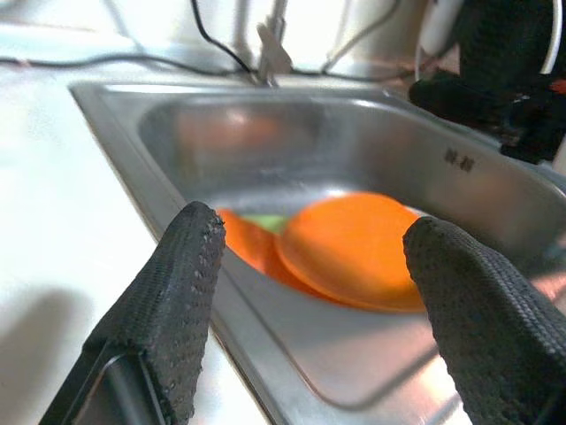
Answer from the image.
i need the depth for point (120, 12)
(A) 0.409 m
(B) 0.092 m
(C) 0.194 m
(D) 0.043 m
(A) 0.409 m
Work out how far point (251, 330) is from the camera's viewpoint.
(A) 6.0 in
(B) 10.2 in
(A) 6.0 in
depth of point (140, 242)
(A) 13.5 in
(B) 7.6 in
(B) 7.6 in
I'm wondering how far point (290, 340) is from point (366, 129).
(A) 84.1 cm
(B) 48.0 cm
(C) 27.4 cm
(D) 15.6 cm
(B) 48.0 cm
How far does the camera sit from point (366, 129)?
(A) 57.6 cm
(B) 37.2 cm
(A) 57.6 cm
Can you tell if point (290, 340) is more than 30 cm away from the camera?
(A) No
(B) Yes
(A) No
